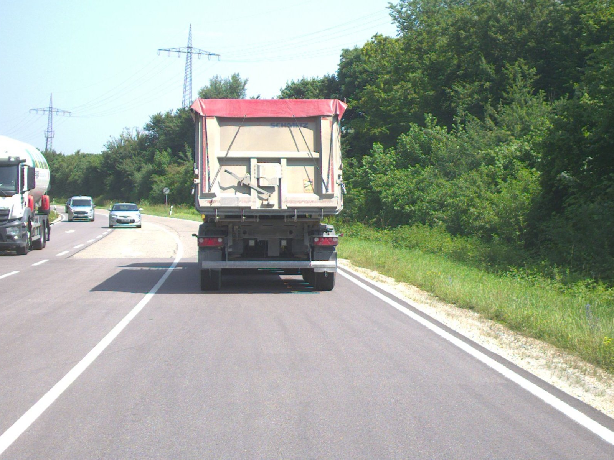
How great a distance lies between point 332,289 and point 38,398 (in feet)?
42.1

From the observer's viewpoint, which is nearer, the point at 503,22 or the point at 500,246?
the point at 500,246

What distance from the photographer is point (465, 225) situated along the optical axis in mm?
43916

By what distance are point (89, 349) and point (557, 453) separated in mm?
6898

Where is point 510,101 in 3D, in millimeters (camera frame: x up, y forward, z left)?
(6035, 62049, -9592)

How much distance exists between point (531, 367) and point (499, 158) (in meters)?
31.7

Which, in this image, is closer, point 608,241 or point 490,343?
point 490,343

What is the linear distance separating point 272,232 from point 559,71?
142ft

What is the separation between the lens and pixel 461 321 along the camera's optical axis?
60.2ft

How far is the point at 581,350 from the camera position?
15.0 metres

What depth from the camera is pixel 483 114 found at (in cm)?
6204

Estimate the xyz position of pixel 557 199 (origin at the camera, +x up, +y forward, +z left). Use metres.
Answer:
(0.86, 37.70, -7.19)

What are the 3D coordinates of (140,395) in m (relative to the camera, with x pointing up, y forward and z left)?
(-1.32, 10.55, 1.33)

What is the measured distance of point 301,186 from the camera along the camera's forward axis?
22.0 m

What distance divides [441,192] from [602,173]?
15.8 m

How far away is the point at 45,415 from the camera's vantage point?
9.52m

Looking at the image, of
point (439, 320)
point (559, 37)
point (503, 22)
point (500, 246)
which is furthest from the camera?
point (503, 22)

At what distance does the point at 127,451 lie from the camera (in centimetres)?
813

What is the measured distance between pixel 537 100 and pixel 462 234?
31.8ft

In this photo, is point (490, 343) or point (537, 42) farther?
point (537, 42)

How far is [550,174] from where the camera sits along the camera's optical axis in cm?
4084

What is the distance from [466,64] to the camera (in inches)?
2633

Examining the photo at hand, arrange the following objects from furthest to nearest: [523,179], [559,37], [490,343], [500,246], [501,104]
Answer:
[559,37] → [501,104] → [523,179] → [500,246] → [490,343]
